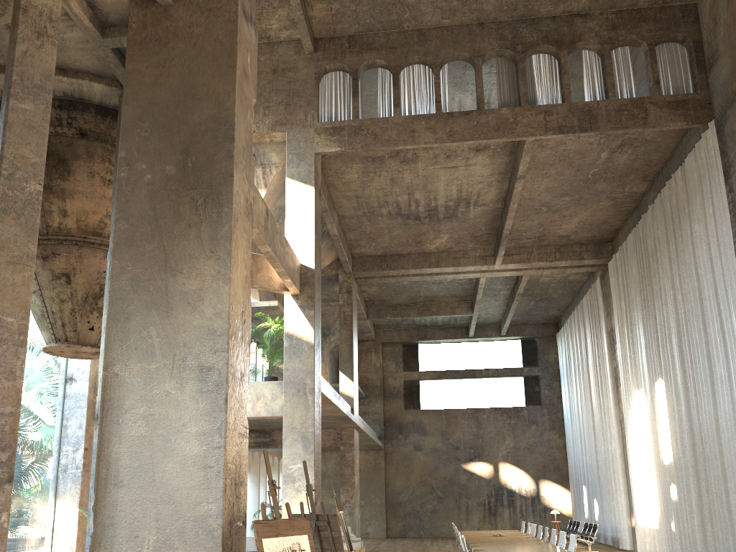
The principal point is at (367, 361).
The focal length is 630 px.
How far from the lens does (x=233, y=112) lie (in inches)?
225

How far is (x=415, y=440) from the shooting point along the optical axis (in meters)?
28.4

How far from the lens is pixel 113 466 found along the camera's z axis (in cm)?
514

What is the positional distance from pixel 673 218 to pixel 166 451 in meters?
13.2

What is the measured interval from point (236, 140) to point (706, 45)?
11.4m

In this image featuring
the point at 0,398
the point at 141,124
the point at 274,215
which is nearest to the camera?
the point at 0,398

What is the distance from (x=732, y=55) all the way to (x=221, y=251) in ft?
36.5

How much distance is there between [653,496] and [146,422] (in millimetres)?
14701

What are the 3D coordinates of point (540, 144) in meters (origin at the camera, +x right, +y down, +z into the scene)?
(3.85, -4.84, 14.12)

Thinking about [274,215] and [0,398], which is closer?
[0,398]

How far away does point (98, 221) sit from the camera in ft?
25.8

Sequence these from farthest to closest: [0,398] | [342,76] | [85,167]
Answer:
[342,76] → [85,167] → [0,398]

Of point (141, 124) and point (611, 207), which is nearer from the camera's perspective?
point (141, 124)

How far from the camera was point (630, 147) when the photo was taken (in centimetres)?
1429

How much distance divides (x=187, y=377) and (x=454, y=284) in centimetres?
1884

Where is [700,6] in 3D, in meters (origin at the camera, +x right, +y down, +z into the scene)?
(6.76, -7.21, 12.84)

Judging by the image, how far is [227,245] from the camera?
5.45 metres

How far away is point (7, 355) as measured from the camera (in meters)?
4.76

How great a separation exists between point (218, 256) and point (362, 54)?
10.0 m

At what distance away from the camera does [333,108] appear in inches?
541

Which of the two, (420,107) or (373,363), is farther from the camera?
(373,363)

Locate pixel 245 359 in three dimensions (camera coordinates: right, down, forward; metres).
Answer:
(-1.11, -0.02, 5.70)

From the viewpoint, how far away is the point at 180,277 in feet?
17.8
